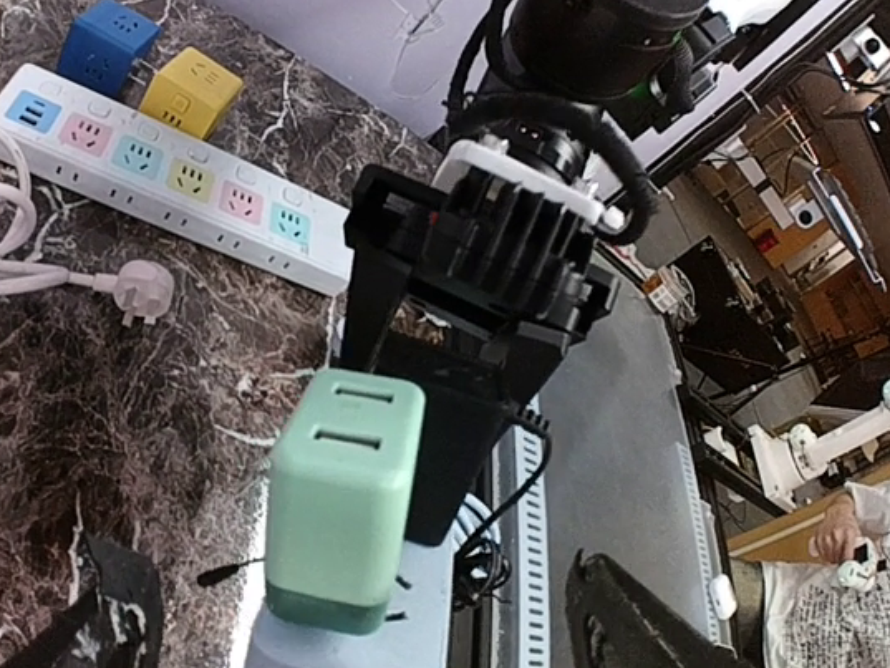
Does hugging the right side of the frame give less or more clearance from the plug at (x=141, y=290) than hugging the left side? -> more
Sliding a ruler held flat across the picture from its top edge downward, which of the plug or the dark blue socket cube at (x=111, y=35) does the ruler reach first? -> the dark blue socket cube
